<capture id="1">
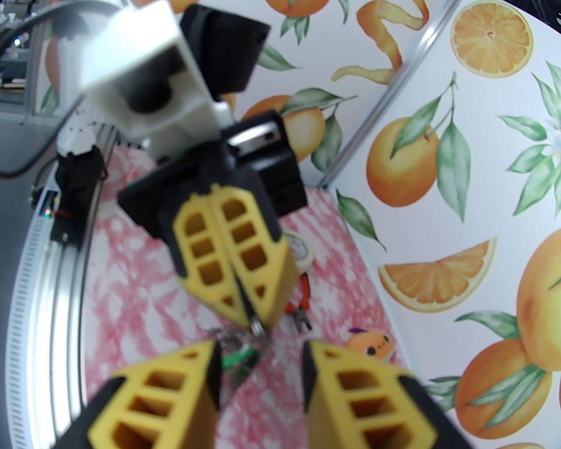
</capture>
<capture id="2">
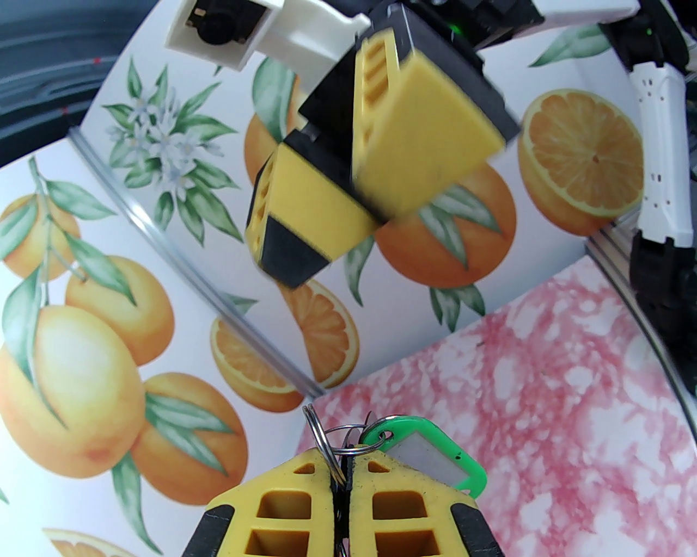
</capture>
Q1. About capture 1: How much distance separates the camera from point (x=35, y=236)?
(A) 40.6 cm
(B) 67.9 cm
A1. A

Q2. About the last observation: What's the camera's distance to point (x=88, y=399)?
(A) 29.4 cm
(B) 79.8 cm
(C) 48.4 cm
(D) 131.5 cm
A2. C

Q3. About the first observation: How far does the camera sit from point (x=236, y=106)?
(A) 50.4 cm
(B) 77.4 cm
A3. B

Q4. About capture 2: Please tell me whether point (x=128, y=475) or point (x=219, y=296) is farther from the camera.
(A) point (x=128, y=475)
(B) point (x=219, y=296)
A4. B

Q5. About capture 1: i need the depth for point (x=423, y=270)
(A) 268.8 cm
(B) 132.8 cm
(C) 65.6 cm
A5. C

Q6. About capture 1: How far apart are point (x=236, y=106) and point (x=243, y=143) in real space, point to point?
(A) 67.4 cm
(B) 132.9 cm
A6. A

